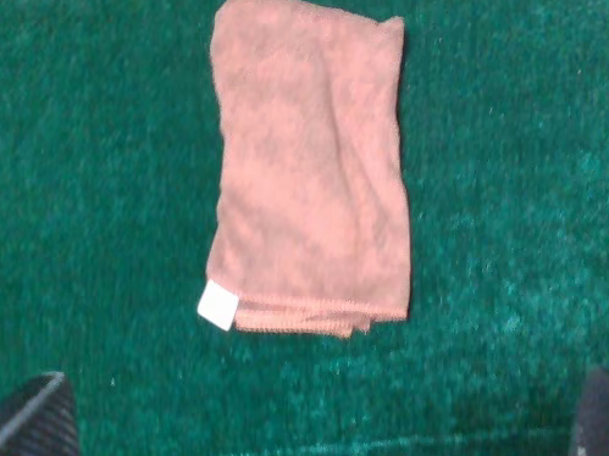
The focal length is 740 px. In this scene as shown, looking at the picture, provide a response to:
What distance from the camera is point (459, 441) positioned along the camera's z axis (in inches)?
15.61

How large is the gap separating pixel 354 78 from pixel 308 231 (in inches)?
3.28

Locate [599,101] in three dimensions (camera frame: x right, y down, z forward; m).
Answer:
(0.162, -0.069, 0.413)

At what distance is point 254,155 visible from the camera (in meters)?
0.385

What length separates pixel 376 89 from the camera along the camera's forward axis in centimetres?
39.1

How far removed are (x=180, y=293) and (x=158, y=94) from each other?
10.7cm

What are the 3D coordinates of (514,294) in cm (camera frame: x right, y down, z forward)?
(11.4, 3.6, 40.4)

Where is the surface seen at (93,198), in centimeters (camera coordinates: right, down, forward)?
(-11.2, -1.6, 39.3)

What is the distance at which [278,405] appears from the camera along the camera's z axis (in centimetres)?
39.3

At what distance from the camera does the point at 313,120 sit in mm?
386

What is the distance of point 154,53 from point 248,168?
0.082 m

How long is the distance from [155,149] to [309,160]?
83 mm

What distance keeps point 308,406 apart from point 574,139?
0.206 meters

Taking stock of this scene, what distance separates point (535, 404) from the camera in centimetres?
40.1

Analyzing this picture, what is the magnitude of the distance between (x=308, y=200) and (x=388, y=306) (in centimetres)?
7.0

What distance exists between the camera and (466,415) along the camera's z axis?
39.8cm

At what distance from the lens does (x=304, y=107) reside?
1.264 feet

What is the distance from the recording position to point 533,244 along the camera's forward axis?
406mm
